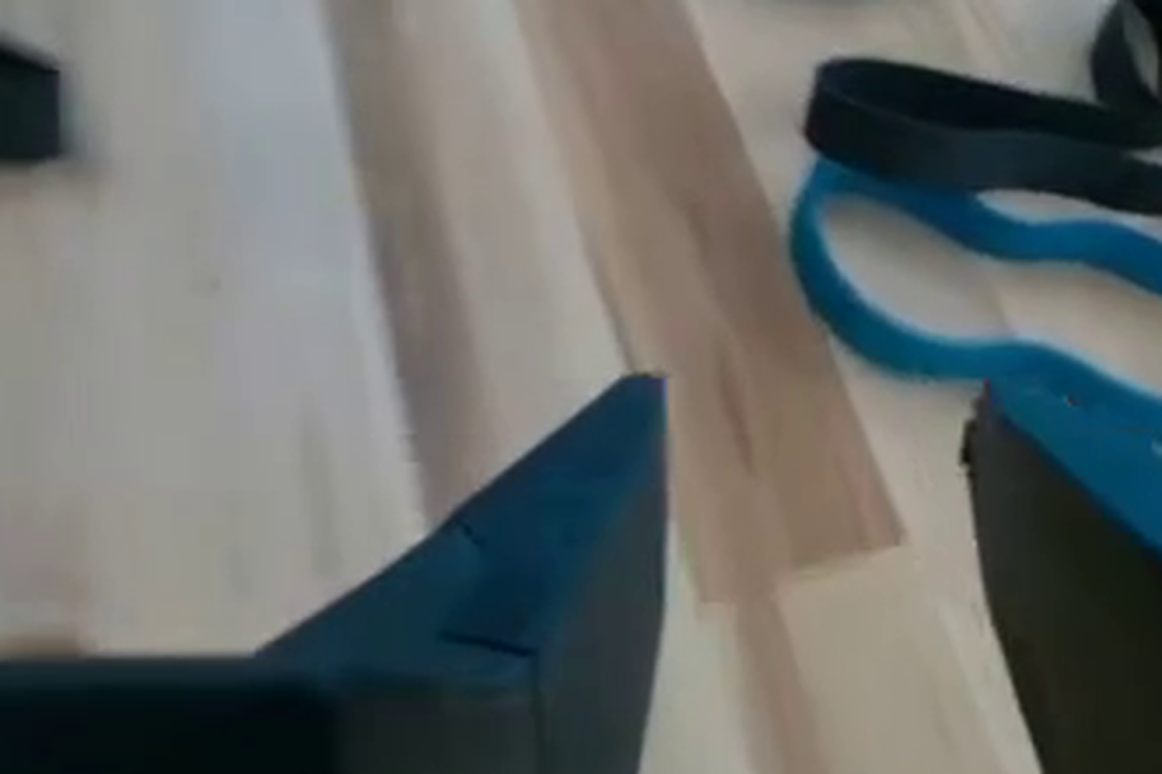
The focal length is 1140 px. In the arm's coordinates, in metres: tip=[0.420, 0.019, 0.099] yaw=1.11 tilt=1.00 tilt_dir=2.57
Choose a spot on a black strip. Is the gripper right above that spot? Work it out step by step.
Black strip: pixel (988, 152)
Spot straight below the gripper: (683, 698)
Offset right in the image ≈ 0.066 m
Offset up in the image ≈ 0.117 m
Image right, in the arm's axes = (cos(yaw), sin(yaw)) = (cos(1.11), sin(1.11)) = (0.445, 0.896)
Image up, in the arm's axes = (-sin(yaw), cos(yaw)) = (-0.896, 0.445)
Move = offset right × image right + offset up × image up = 0.066 × (0.445, 0.896) + 0.117 × (-0.896, 0.445) = (-0.075, 0.111) m
Goal = tip + move = (0.420, 0.019) + (-0.075, 0.111) = (0.345, 0.130) m
Length of the move = √((-0.075)² + 0.111²) = 0.134 m
Lined up (within 0.02 m)? 0.134 ≥ 0.02, so no
